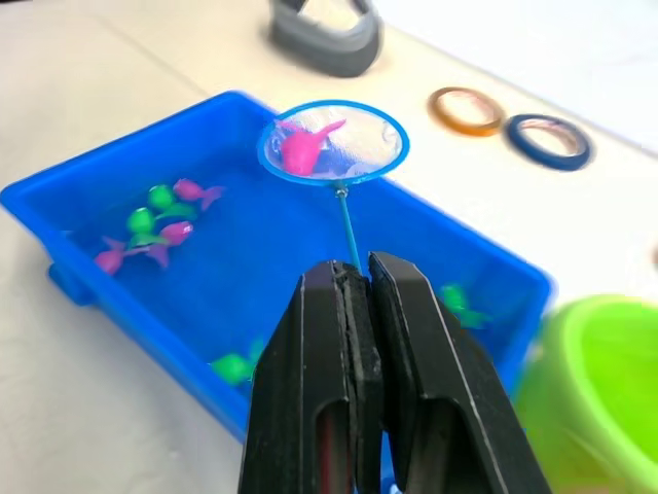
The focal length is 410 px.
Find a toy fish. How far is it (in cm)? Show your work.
Location: (177, 232)
Endpoints: (155, 259), (185, 221)
Size in pixels = √((185 - 155)² + (259 - 221)²) = 48 px
Actual size ≈ 3.5 cm
Depth = focal length × actual size / size in pixels = 410 × 3.5 / 48 = 29.9 cm
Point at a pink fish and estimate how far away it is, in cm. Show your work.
Location: (186, 189)
Endpoints: (173, 190), (215, 199)
Size in pixels = √((215 - 173)² + (199 - 190)²) = 43 px
Actual size ≈ 3.4 cm
Depth = focal length × actual size / size in pixels = 410 × 3.4 / 43 = 32.4 cm
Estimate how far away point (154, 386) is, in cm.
24.5
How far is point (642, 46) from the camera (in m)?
0.504
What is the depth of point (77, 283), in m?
0.252
